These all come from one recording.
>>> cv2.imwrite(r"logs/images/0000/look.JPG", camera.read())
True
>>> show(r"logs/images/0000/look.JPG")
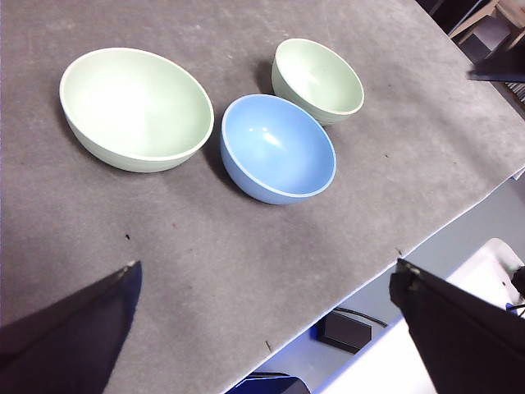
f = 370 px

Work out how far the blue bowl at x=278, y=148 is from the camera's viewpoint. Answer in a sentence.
Along the camera's viewing axis, the blue bowl at x=278, y=148 is 18.3 in out.
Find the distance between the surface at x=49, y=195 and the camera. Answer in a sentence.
As far as I can tell, the surface at x=49, y=195 is 12.9 in from the camera.
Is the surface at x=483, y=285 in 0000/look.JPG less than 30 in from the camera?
Yes.
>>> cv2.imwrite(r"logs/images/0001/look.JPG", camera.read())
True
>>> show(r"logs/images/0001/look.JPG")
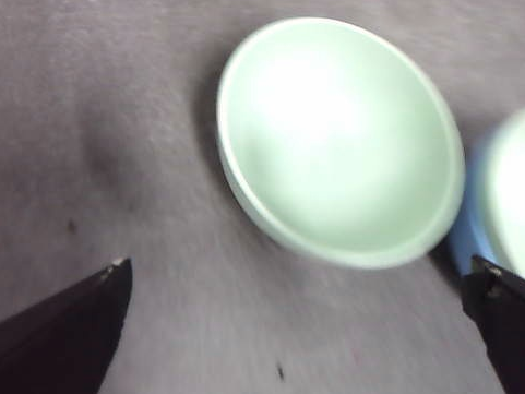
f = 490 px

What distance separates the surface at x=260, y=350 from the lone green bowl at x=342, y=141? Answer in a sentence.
The distance from the surface at x=260, y=350 to the lone green bowl at x=342, y=141 is 5.2 in.
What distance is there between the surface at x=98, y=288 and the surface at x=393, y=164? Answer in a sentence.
The distance of the surface at x=98, y=288 from the surface at x=393, y=164 is about 8.5 in.
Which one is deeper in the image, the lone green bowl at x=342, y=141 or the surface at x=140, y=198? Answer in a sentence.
Given the surface at x=140, y=198 and the lone green bowl at x=342, y=141, the farther one from the lens is the lone green bowl at x=342, y=141.
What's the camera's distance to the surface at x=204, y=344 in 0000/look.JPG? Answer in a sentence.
From where the picture was taken, the surface at x=204, y=344 in 0000/look.JPG is about 12.5 in away.
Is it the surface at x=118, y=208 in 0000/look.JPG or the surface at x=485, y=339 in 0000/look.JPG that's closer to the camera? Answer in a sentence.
Between the surface at x=118, y=208 in 0000/look.JPG and the surface at x=485, y=339 in 0000/look.JPG, the one more in the foreground is the surface at x=485, y=339 in 0000/look.JPG.
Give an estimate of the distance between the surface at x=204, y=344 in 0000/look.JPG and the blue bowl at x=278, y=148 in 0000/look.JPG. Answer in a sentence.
Going straight from the surface at x=204, y=344 in 0000/look.JPG to the blue bowl at x=278, y=148 in 0000/look.JPG covers 9.7 in.
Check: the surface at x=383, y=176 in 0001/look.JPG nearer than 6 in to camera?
No.
